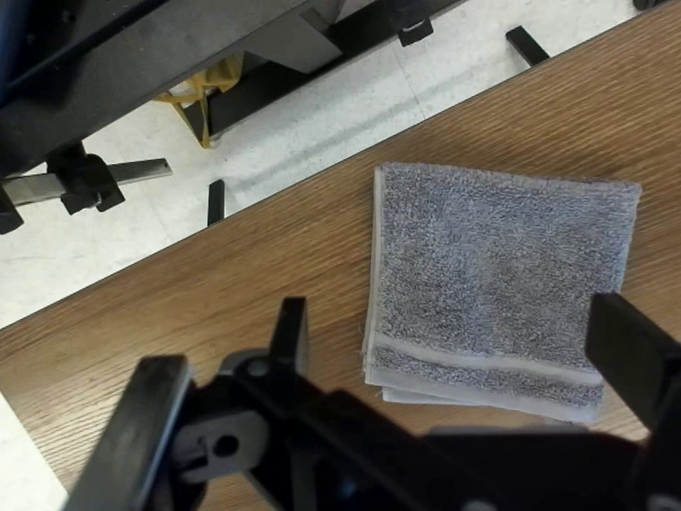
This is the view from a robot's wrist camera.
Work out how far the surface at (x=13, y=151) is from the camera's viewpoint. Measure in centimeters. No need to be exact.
34

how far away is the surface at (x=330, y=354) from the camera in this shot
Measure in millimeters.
427

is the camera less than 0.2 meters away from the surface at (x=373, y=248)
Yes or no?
No.

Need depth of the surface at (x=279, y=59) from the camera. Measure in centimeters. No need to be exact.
76

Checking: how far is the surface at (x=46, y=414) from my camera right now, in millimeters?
485

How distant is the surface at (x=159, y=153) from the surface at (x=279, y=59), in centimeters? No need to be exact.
53

